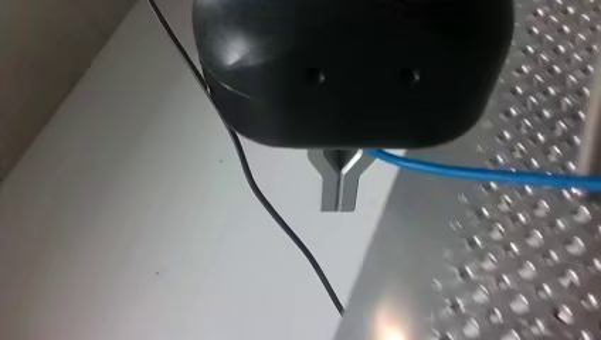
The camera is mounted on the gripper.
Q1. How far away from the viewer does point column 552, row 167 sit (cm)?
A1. 26.2 centimeters.

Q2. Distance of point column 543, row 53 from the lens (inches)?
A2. 12.2 inches.

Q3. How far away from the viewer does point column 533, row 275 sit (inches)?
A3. 9.2 inches.

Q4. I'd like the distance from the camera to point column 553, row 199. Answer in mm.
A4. 252 millimeters.

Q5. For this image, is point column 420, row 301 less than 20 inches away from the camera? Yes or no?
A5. Yes.

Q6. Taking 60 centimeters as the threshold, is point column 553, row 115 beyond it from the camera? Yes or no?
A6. No.

